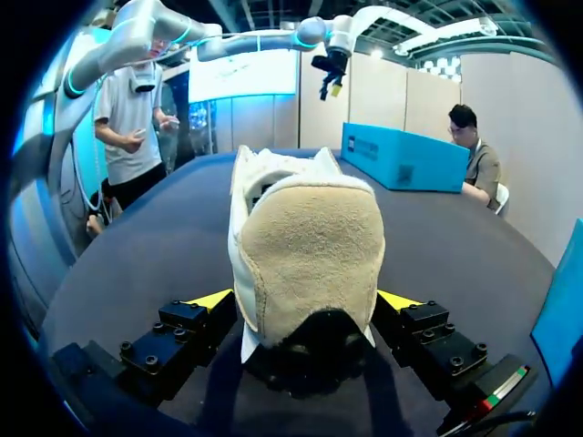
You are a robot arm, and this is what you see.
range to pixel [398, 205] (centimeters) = 34
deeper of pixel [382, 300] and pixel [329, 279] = pixel [382, 300]
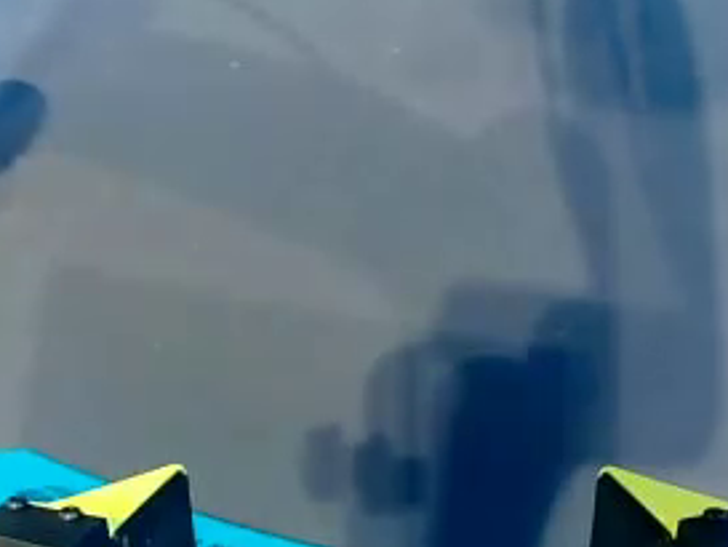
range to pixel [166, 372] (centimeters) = 36
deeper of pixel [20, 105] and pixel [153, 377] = pixel [20, 105]
